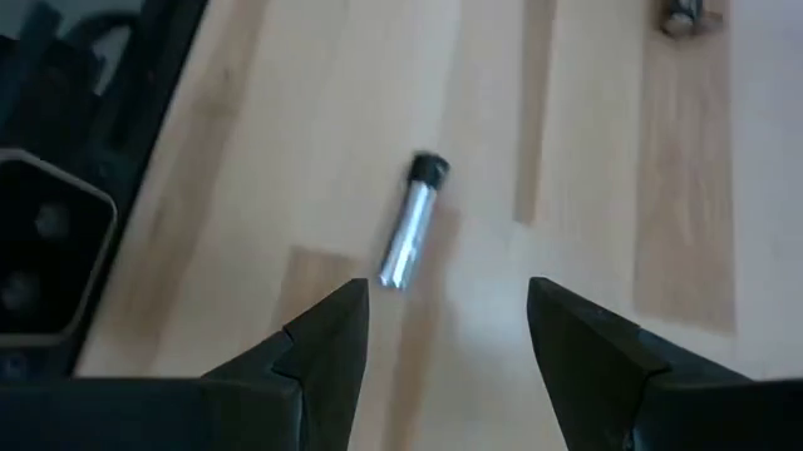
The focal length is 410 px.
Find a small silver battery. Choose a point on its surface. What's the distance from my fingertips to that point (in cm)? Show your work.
Where the fingertips would meet: at (447, 296), depth ~ 10.9 cm
Small silver battery: at (430, 167), depth ~ 14.9 cm
Ahead = object depth - fingertip depth = 14.9 - 10.9 = 4.0 cm
Right of the fingertips ~ -0.2 cm
Down from the fingertips ~ -4.1 cm
Total distance = sqrt(ahead**2 + right**2 + down**2) = sqrt(4.0**2 + (-0.2)**2 + (-4.1)**2) = 5.7 cm
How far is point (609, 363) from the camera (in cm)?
6.8
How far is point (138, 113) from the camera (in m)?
0.14
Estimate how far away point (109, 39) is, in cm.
14.0
